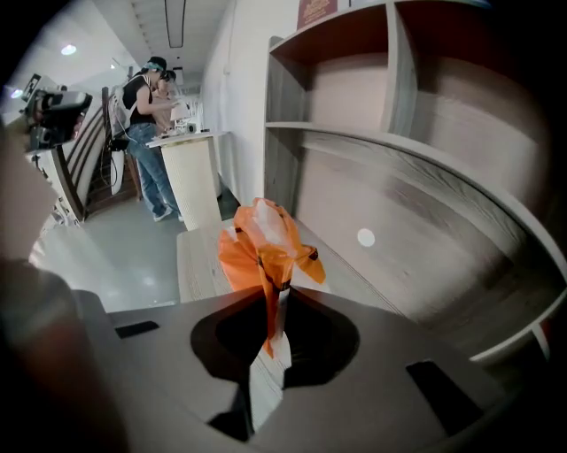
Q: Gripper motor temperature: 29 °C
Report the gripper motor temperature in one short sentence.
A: The gripper motor temperature is 29 °C.
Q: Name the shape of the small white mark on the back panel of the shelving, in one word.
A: Round
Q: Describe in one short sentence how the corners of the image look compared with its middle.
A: The corners are dark and vignetted, while the middle is brighter.
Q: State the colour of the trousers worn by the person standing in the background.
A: Blue
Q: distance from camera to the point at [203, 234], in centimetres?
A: About 43.6 cm
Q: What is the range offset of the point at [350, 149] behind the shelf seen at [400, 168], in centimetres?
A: About 7.6 cm
